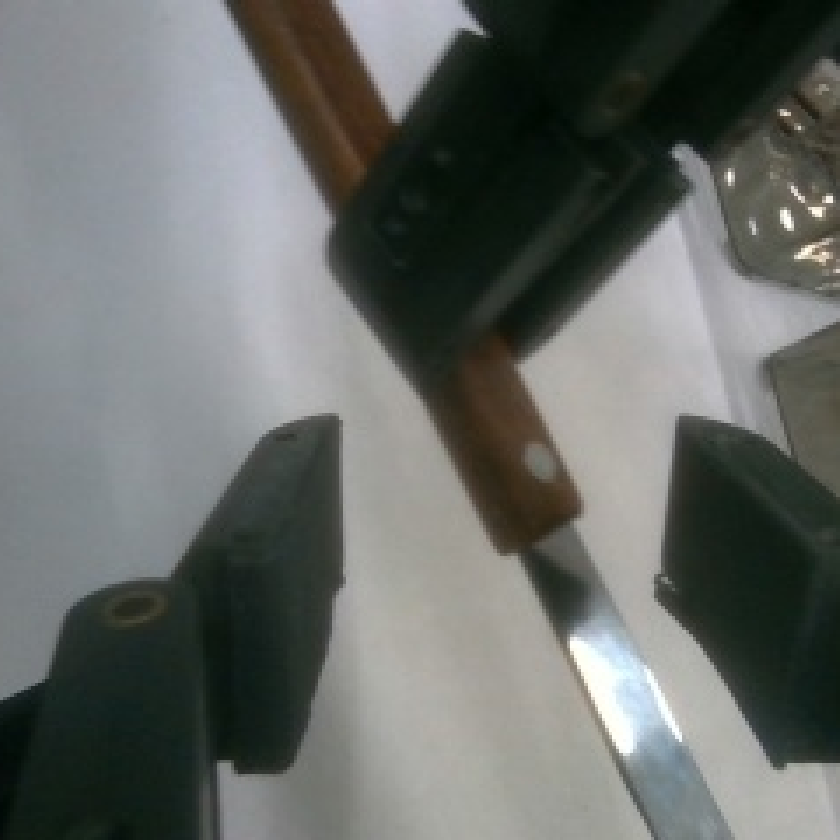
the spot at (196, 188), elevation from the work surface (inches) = 0
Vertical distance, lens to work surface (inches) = 6
